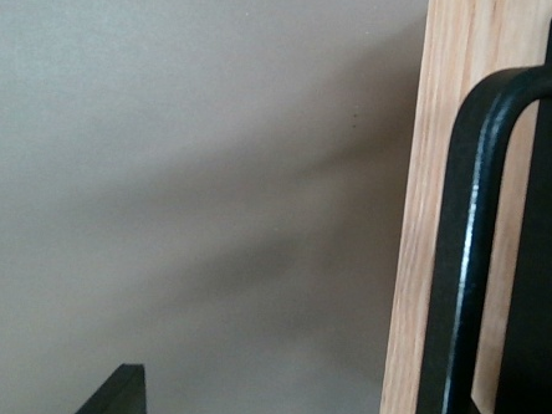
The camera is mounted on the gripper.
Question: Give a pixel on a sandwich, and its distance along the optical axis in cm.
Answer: I can't answer that: there isn't a sandwich in the photo.

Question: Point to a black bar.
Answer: 465,289

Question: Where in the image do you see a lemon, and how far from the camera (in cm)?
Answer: I can't find the lemon in this picture.

